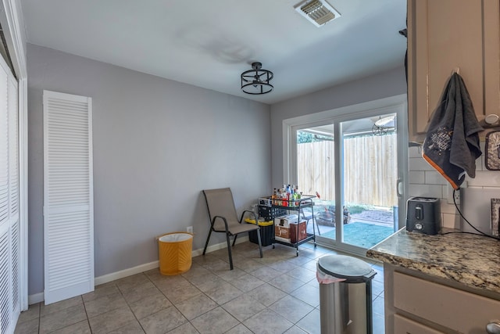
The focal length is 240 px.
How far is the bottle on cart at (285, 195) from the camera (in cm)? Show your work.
Edge pixels: (284, 186), (285, 206)
Actual size ≈ 31.4 cm
Size in pixels = √((285 − 284)² + (206 − 186)²) = 20 px
Depth = focal length × actual size ÷ size in pixels = 240 × 31.4 ÷ 20 = 376.8 cm
